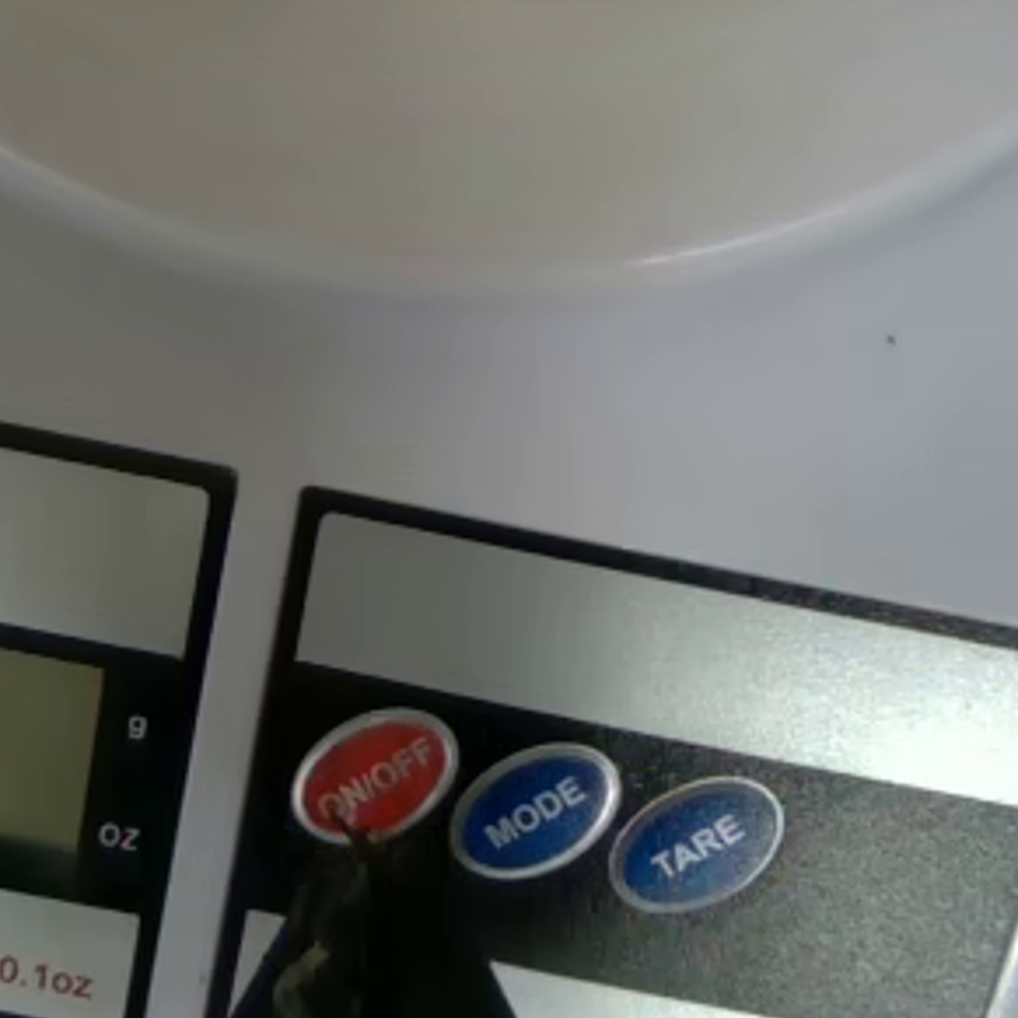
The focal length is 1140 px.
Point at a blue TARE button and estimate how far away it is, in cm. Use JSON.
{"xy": [697, 841], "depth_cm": 9.9}
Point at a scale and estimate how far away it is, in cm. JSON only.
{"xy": [5, 564], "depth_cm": 9.8}
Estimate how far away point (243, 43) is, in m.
0.080
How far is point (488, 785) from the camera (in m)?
0.099
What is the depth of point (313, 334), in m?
0.094
